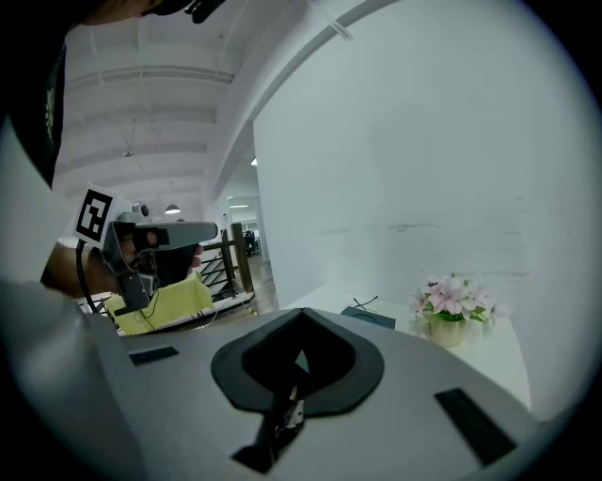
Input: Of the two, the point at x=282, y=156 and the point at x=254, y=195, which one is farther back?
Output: point at x=254, y=195
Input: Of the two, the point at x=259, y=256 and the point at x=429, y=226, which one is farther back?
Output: point at x=259, y=256
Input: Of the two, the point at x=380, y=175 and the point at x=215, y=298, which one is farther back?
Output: point at x=215, y=298
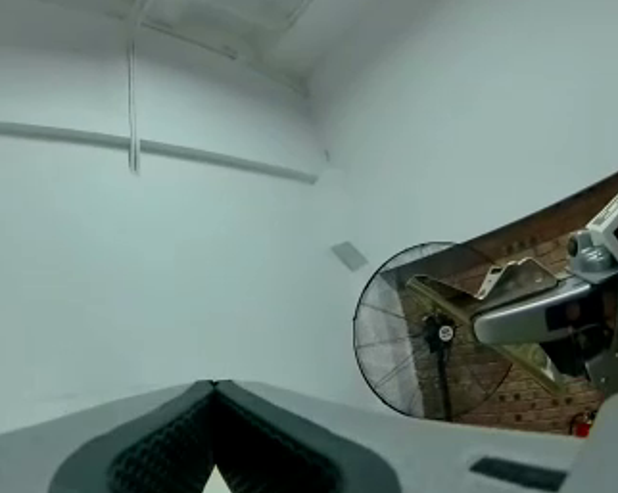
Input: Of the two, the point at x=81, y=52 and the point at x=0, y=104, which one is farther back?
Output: point at x=81, y=52
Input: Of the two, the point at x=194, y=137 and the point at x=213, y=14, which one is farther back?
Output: point at x=213, y=14
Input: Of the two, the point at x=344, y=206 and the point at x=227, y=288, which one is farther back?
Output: point at x=344, y=206
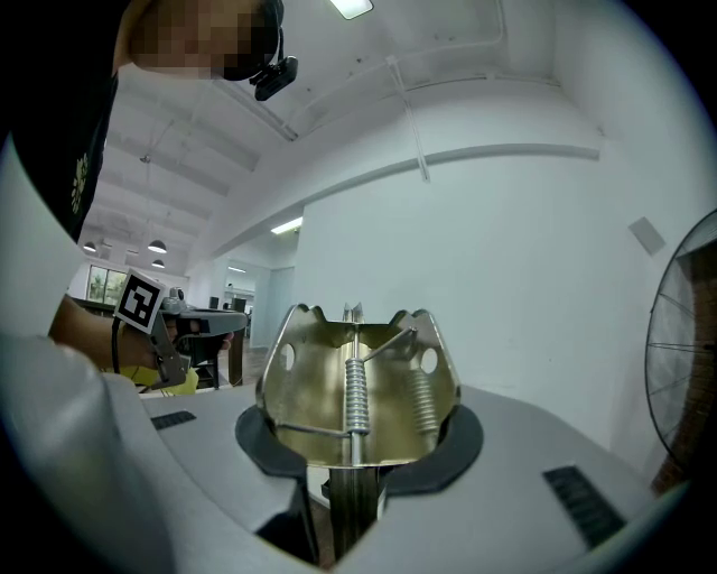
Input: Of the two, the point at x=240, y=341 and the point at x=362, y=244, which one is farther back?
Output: point at x=240, y=341
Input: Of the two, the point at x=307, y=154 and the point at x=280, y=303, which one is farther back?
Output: point at x=280, y=303
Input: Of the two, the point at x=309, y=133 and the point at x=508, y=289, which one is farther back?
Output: point at x=309, y=133
